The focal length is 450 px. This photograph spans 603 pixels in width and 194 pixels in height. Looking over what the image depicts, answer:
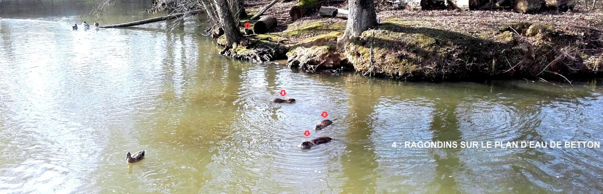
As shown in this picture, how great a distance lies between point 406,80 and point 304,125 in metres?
4.60

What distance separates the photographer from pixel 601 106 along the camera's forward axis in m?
9.41

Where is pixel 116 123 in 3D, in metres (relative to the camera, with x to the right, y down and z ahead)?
(-3.40, 0.49, 8.24)

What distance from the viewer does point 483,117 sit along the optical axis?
8.70 meters

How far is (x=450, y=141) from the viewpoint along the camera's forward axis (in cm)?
738

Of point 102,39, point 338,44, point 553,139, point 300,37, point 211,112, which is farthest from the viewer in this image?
point 102,39

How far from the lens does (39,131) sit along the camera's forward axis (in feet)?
25.4

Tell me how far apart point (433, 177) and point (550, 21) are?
9852mm

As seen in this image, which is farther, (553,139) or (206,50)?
(206,50)

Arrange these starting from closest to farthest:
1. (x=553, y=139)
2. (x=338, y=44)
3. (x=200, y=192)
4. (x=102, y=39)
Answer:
(x=200, y=192) < (x=553, y=139) < (x=338, y=44) < (x=102, y=39)

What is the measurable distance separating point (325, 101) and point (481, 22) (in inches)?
245

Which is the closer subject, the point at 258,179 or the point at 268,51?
the point at 258,179

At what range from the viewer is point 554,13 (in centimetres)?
1490

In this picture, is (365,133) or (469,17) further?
(469,17)

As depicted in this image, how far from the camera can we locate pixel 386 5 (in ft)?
62.7

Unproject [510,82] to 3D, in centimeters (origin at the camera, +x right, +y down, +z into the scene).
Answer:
(539, -38, 1155)

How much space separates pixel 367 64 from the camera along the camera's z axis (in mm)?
12406

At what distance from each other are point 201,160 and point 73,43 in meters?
14.0

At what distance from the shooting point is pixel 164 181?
6.02 metres

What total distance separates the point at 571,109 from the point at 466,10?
7.27 meters

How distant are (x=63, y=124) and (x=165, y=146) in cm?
237

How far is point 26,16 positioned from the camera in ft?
92.5

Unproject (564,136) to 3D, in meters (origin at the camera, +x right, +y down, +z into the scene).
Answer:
(4.44, 0.66, 7.58)
